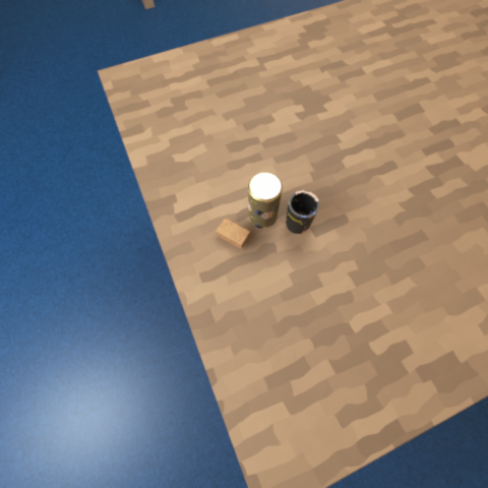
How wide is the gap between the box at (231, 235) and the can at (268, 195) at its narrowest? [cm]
2
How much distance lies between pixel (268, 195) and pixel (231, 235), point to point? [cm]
13
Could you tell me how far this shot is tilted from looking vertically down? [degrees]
24
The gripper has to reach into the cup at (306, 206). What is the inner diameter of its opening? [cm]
5
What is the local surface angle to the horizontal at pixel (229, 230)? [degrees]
1
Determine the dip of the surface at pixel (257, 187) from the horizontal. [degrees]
0
